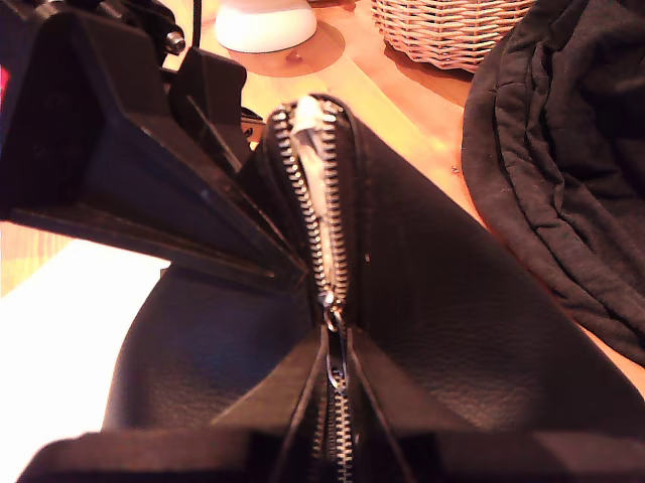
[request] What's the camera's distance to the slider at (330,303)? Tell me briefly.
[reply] 12.0 cm, roughly.
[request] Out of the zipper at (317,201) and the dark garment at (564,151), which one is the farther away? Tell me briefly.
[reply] Farther: the dark garment
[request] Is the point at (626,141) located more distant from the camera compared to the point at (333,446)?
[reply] yes
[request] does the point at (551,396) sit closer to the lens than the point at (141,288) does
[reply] yes
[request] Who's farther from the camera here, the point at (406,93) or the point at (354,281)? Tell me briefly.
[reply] the point at (406,93)
